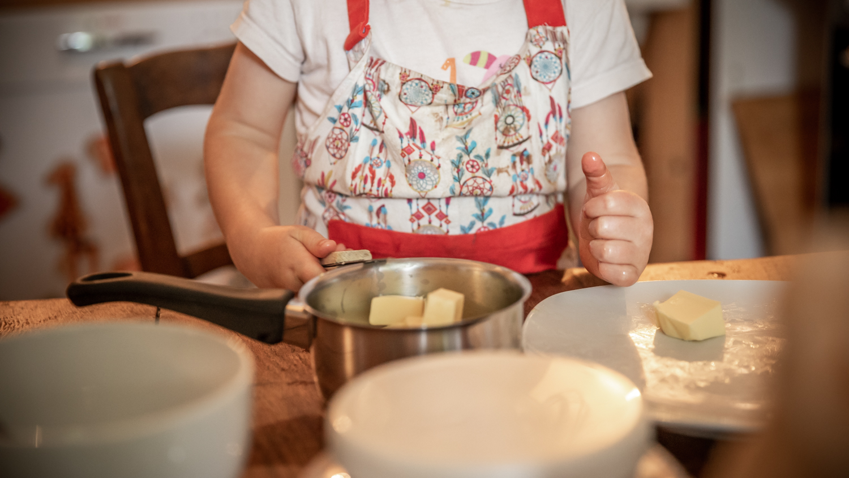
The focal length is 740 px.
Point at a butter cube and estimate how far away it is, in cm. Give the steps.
Position in the image: (690, 316)
Opposite edges: (655, 309), (724, 323)
Span in pixels = √((724 − 655)² + (323 − 309)²) = 70 px
Actual span ≈ 5.3 cm
Depth = focal length × actual span ÷ span in pixels = 740 × 5.3 ÷ 70 = 56.0 cm
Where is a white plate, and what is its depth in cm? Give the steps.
Position in the image: (665, 359)
Opposite edges: (527, 318), (772, 369)
Span in pixels = √((772 − 527)² + (369 − 318)²) = 250 px
Actual span ≈ 18.2 cm
Depth = focal length × actual span ÷ span in pixels = 740 × 18.2 ÷ 250 = 53.9 cm
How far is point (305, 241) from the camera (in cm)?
68.2
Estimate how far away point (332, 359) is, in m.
0.44
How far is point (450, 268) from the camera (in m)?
0.54
